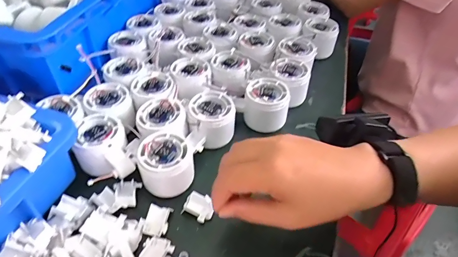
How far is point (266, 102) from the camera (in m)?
0.411
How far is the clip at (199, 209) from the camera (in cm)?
35.0
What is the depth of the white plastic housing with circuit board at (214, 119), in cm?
41.0
